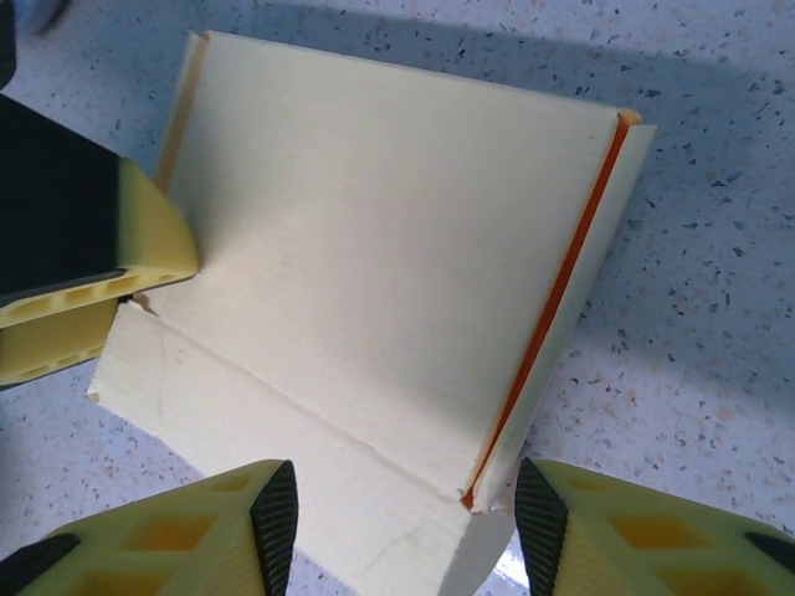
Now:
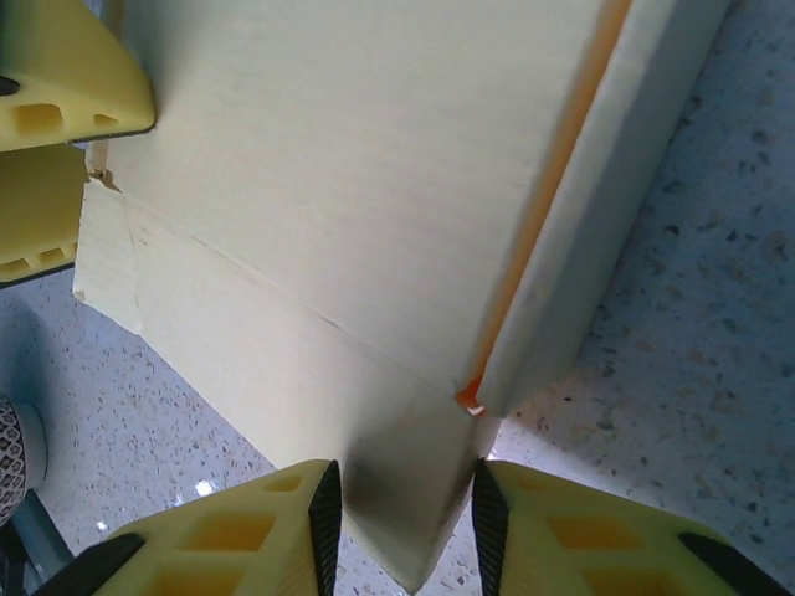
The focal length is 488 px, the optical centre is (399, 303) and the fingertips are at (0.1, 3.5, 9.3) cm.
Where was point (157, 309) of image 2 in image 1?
[185, 418]
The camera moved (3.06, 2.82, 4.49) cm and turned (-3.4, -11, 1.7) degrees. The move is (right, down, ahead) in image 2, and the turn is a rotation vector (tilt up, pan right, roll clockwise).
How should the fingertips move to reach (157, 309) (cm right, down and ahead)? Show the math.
Same point in image 1: (185, 418)
Lens distortion: small
With the camera's turn undone = (185, 418) rotated by (3.4, 11, -1.7) degrees = (294, 386)
Disparity in x = 294 - 157 = 137 px
Pixels from centre = 294 - 399 = -105 px
Depth = (focal length × move right - pixels from centre × move ahead) / disparity = (488 × 3.06 - (-105) × 4.49) / 137 = (1493.28 - (-471.45)) / 137 = 1964.73 / 137 = 14.3 cm
Right of the camera = (x - centre x) × depth / focal length = (157 - 399) × 14.3 / 488 = -7.1 cm
Down from the camera = (y - centre y) × depth / focal length = (309 - 303) × 14.3 / 488 = 0.2 cm
From the fingertips = (right, down, depth) - fingertips = (-7.1, 0.2, 14.3) - (0.1, 3.5, 9.3) = (-7.2, -3.3, 5.0) cm
Is that point where the fingertips would close? no
